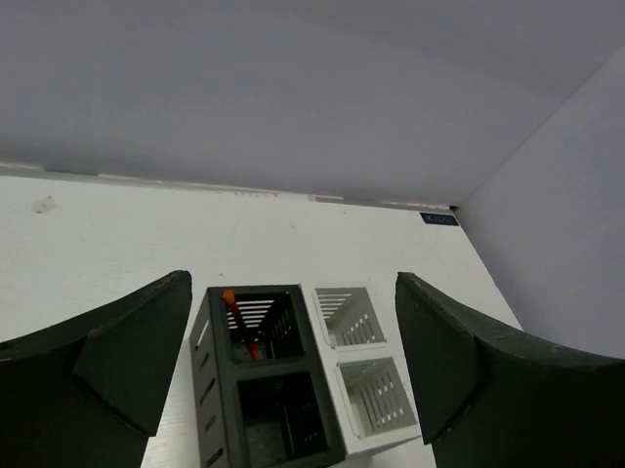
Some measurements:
(1) Estimate the camera's range to the point at (192, 251). Tell me briefly.
Solution: Roughly 0.581 metres from the viewpoint.
(2) Estimate the camera's range to the point at (40, 336). Tell me briefly.
Solution: Roughly 0.083 metres from the viewpoint.
(3) Estimate the camera's range to the point at (434, 278). Tell me briefly.
Solution: Roughly 0.763 metres from the viewpoint.
